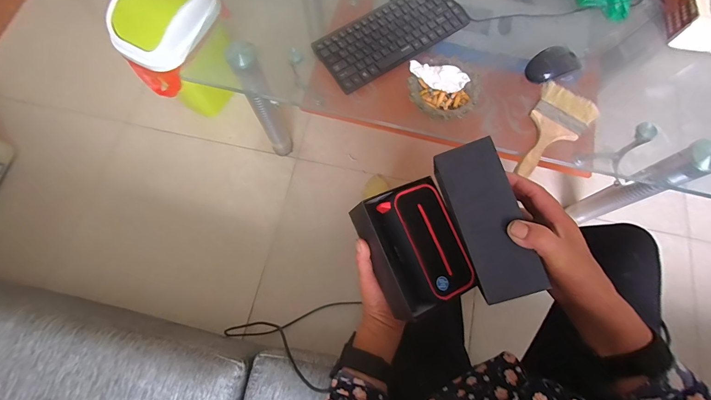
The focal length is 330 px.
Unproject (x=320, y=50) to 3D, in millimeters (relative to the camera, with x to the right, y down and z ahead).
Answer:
(-66, -282, 614)

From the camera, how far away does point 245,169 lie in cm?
103.9

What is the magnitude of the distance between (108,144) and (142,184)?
8.34 inches

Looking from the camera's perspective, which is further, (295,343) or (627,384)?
(295,343)

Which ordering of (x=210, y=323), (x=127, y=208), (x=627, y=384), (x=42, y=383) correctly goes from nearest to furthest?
(x=627, y=384) → (x=42, y=383) → (x=210, y=323) → (x=127, y=208)

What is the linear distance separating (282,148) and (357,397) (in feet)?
2.608

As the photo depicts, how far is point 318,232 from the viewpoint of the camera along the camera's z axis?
0.974 m

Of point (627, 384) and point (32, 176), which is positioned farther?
point (32, 176)

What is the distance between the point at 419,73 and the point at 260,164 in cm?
63.6

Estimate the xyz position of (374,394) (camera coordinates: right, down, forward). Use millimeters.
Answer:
(22, 225, 376)

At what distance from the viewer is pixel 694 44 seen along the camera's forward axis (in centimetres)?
61.9

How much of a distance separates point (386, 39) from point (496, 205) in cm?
45.5

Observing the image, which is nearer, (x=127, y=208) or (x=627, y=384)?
(x=627, y=384)

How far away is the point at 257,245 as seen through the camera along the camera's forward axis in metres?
0.961

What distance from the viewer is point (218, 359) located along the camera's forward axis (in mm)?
492

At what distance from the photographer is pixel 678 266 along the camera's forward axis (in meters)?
0.961

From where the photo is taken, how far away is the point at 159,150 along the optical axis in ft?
3.542

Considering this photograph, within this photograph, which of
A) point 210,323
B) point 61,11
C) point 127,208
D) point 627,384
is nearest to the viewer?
point 627,384

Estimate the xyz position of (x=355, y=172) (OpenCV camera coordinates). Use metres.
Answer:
(0.000, -0.086, 1.031)

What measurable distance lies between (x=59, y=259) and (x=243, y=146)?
1.991 ft

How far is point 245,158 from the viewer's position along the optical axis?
105.5cm

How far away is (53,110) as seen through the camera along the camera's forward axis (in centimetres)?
114.2

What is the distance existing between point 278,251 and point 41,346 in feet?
1.735
